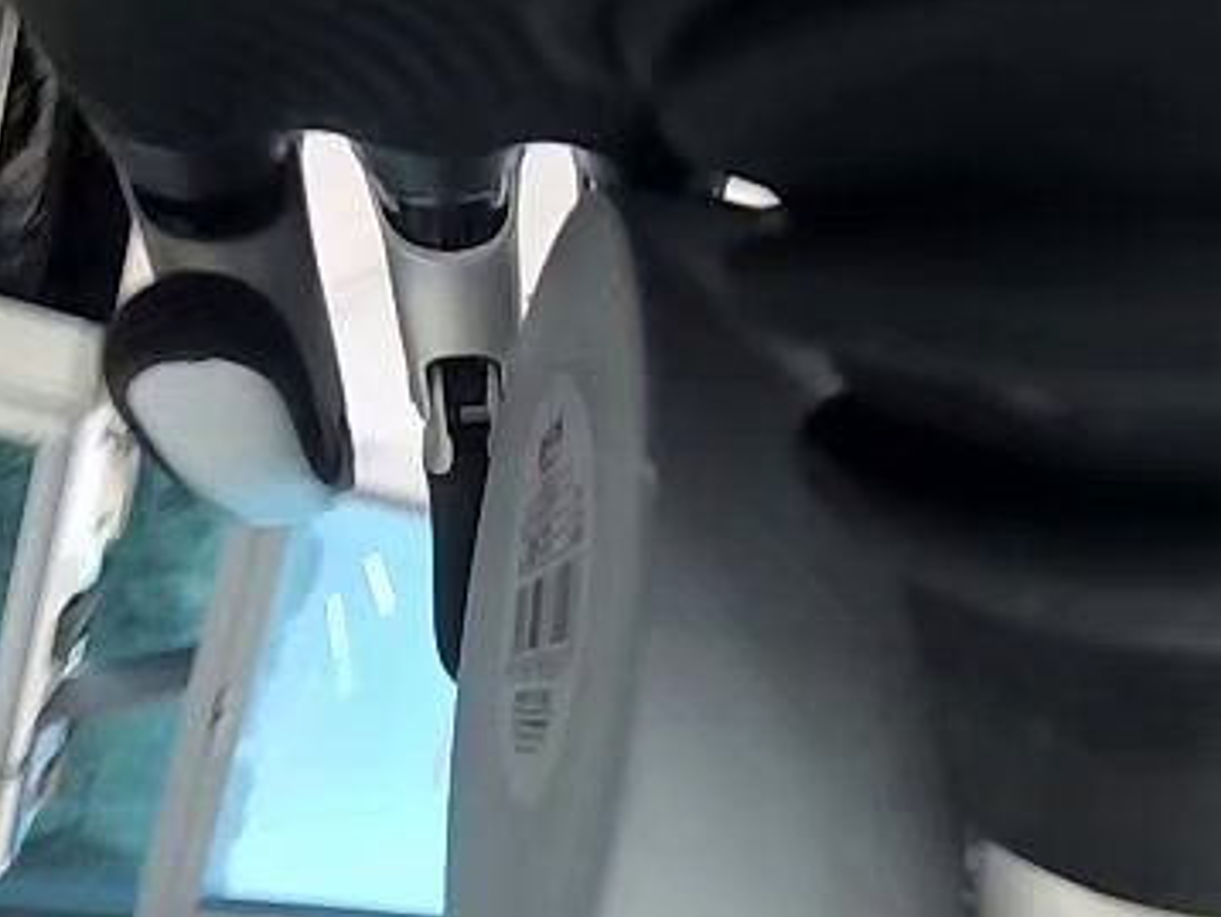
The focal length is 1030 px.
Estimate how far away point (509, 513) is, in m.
0.106
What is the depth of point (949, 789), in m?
0.073
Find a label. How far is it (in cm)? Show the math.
Location: (550, 594)
Endpoints: (530, 803), (567, 378)
Apparent size = sqrt((567 - 530)^2 + (803 - 378)^2) = 427 px
Real size ≈ 3.7 cm
Depth = focal length * real size / apparent size = 1030 * 3.7 / 427 = 8.9 cm
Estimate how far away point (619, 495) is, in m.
0.077
